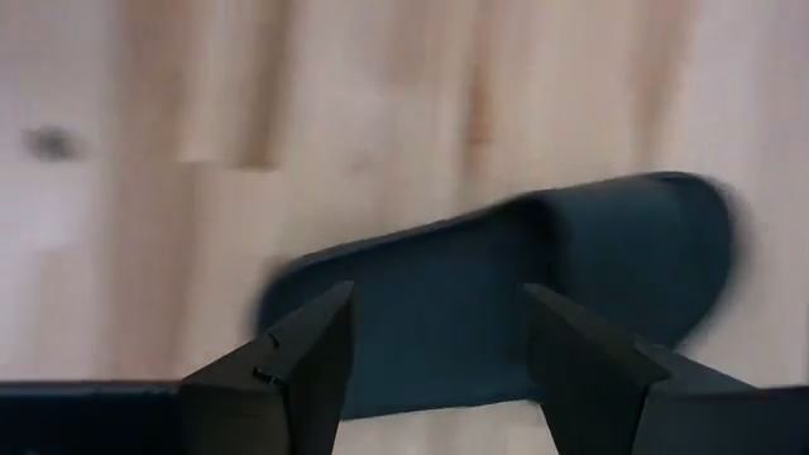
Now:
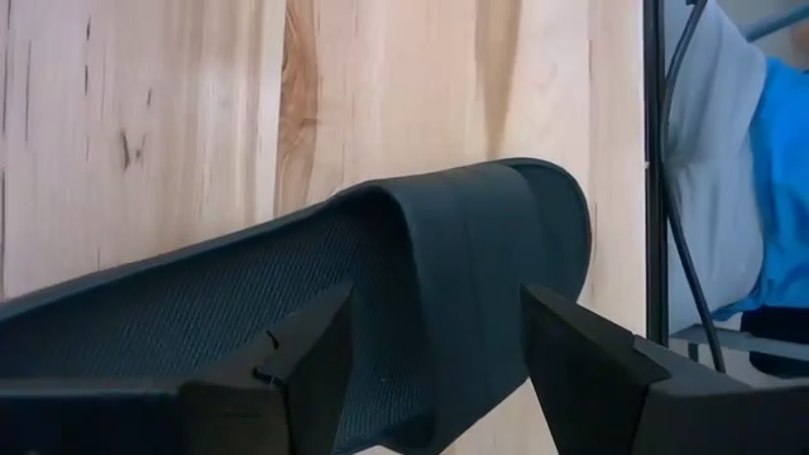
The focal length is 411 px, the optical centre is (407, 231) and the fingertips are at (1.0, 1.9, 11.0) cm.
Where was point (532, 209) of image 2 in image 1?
[680, 220]
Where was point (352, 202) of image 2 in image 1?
[511, 208]
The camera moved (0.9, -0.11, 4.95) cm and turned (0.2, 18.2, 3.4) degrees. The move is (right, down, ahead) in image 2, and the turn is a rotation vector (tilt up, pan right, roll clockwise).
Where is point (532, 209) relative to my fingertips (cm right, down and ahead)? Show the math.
Match in image 1: (680, 220)
Lens distortion: small, but the point shifts too little to triangulate reliably
Estimated depth ≈ 19.5 cm
Right of the camera = (x - centre x) × depth / focal length = (532 - 407) × 19.5 / 411 = 5.9 cm
Down from the camera = (y - centre y) × depth / focal length = (209 - 231) × 19.5 / 411 = -1.0 cm
Offset = (right, down, depth) - fingertips = (5.9, -1.0, 19.5) - (1.0, 1.9, 11.0) = (4.9, -2.9, 8.5) cm
Between the fingers? no
